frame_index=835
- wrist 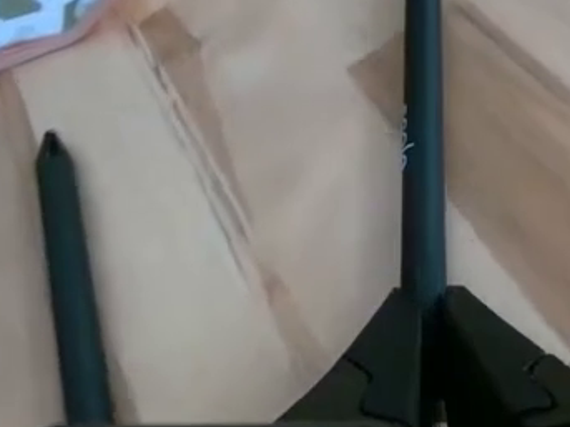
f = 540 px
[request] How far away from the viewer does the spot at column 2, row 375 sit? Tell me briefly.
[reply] The depth is 13.7 cm.
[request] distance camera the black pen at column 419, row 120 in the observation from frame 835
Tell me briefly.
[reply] I'd say 11.6 cm.
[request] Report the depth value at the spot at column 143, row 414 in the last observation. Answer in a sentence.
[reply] The spot at column 143, row 414 in the last observation sits about 12.2 cm away.
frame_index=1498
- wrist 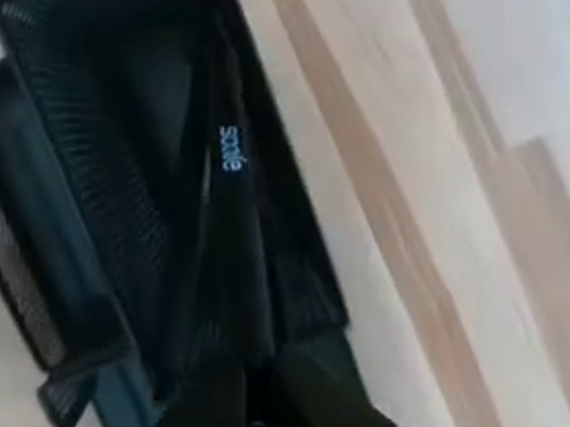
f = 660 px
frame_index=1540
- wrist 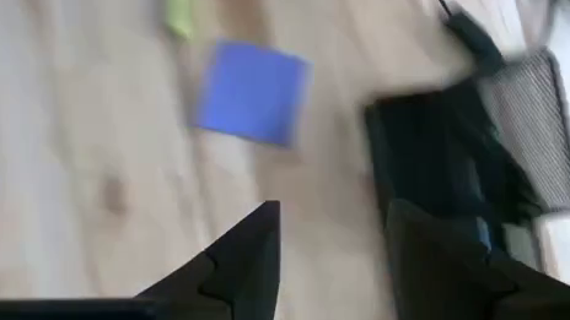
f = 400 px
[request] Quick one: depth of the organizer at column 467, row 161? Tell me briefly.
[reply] Roughly 31.1 cm from the viewpoint.
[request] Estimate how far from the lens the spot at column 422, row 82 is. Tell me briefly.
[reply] Approximately 33.7 cm.
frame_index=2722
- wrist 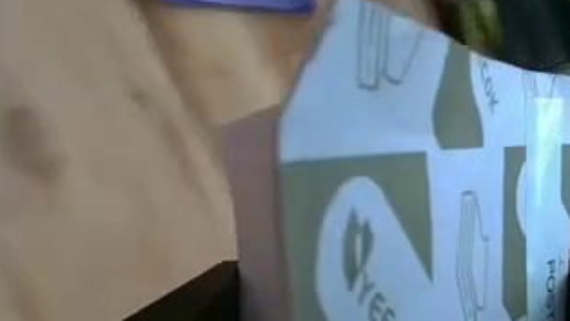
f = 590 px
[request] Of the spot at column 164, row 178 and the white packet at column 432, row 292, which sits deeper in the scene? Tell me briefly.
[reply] The spot at column 164, row 178 is more distant.
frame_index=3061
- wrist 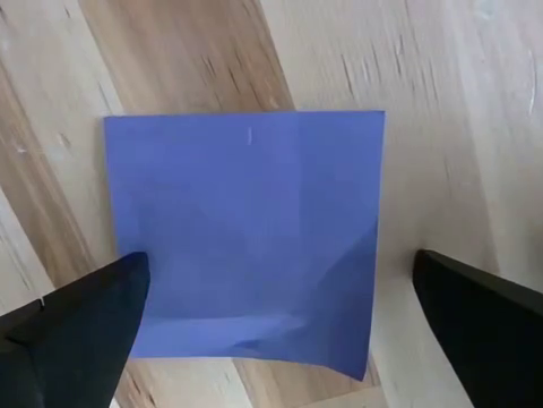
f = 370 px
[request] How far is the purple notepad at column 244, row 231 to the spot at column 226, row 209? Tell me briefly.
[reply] Looks like 0.8 cm.
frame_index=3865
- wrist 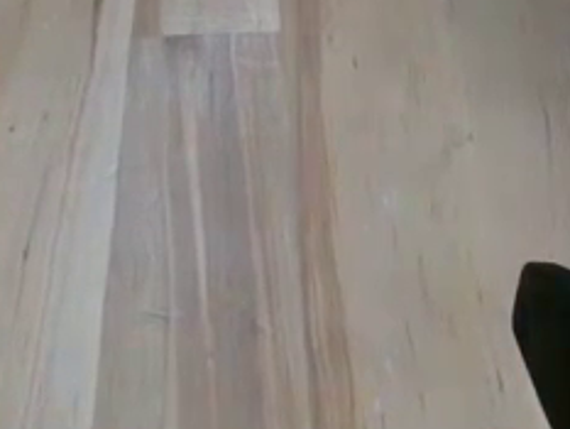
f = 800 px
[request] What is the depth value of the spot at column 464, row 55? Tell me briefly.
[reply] 22.6 cm.
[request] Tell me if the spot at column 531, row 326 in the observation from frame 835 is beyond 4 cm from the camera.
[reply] Yes.
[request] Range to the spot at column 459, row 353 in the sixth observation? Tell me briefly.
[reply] 17.4 cm from the camera.
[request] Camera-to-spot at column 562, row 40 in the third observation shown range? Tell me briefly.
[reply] It's roughly 34.3 cm from the lens.
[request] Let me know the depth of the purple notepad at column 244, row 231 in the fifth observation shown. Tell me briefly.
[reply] Maybe 9.7 cm.
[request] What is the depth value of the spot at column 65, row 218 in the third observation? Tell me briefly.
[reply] It's roughly 31.7 cm from the lens.
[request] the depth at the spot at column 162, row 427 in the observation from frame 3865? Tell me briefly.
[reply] 16.1 cm, roughly.
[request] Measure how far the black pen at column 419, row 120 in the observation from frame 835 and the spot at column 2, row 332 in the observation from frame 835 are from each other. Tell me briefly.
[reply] Just about 11.2 cm.
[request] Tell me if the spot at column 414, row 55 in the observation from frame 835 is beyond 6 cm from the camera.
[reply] Yes.
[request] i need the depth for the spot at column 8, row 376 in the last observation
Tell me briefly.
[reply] 16.6 cm or so.
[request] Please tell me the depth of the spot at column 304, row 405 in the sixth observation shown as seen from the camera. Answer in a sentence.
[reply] The spot at column 304, row 405 in the sixth observation shown sits about 16.6 cm away.
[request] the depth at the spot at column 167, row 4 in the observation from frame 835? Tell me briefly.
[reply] It's 16.9 cm away.
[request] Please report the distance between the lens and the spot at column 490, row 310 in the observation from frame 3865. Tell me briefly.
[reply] 18.0 cm.
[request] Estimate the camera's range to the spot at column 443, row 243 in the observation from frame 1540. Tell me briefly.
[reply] Roughly 7.7 cm.
